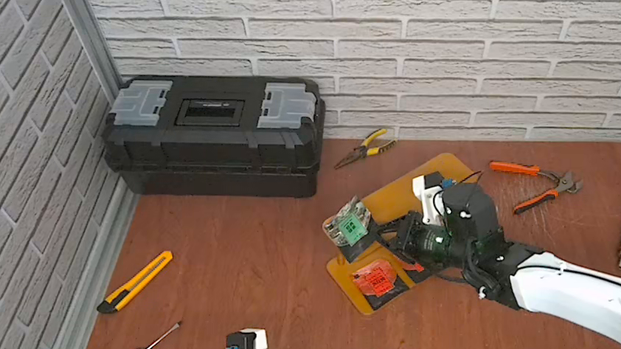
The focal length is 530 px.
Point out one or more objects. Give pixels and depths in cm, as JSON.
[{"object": "red tea bag large", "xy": [377, 280], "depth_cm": 98.8}, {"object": "yellow utility knife", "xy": [115, 301], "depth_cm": 95.7}, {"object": "yellow black pliers", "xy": [362, 150], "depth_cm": 120.3}, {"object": "orange black pliers", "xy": [567, 182], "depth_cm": 114.5}, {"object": "black plastic toolbox", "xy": [192, 139], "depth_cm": 99.7}]
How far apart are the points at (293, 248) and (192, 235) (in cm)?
20.5
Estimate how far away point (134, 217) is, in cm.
110.6
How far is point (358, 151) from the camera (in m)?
1.202
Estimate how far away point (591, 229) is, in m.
1.090
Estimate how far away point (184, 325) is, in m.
0.947
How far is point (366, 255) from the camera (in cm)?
87.9
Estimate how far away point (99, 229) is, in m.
1.115
